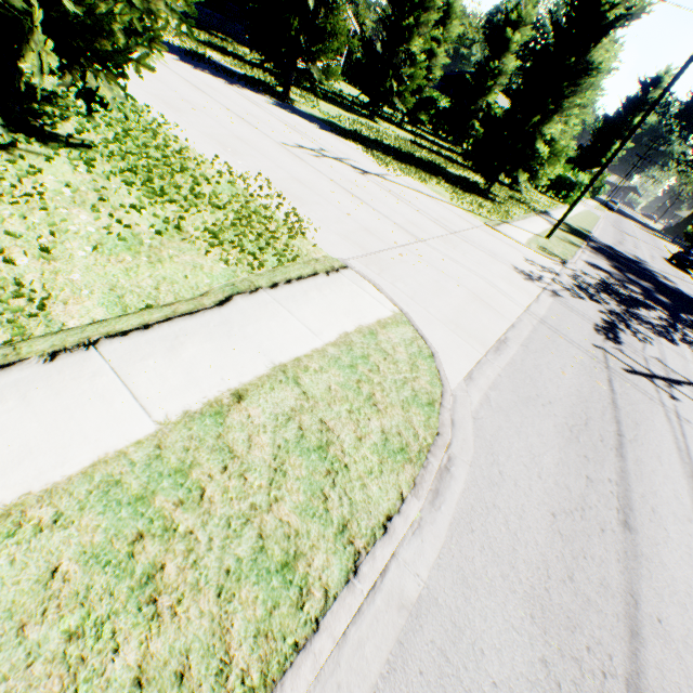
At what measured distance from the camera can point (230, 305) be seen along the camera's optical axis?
442 centimetres

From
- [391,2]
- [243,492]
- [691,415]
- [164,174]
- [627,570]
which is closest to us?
[243,492]

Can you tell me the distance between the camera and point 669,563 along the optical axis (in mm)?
4188

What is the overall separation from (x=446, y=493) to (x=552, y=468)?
192cm

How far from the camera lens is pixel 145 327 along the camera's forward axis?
3662 mm

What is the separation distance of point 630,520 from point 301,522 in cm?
445

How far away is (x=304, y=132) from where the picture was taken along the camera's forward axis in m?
13.8

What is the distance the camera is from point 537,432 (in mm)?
5098

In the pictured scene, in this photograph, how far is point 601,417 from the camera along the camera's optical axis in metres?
6.16

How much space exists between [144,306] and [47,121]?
5.33 metres

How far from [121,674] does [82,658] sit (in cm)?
22

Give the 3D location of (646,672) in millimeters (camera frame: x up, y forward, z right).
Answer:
(-2939, 3119, 2705)

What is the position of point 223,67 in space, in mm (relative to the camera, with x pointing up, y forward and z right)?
(13780, 17125, -6074)

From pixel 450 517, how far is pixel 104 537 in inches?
117

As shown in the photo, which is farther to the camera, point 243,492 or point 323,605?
point 243,492

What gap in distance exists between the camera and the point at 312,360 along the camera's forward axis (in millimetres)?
4270

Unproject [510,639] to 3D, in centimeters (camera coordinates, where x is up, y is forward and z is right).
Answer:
(-245, 289, 137)

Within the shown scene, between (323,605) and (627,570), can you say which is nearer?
(323,605)

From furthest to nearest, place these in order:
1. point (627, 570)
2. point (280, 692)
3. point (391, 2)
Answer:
point (391, 2) → point (627, 570) → point (280, 692)

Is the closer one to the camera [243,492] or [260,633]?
[260,633]

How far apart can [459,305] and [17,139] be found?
7836 mm

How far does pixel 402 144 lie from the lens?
21.5 meters

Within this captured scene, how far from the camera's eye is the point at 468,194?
17875 mm
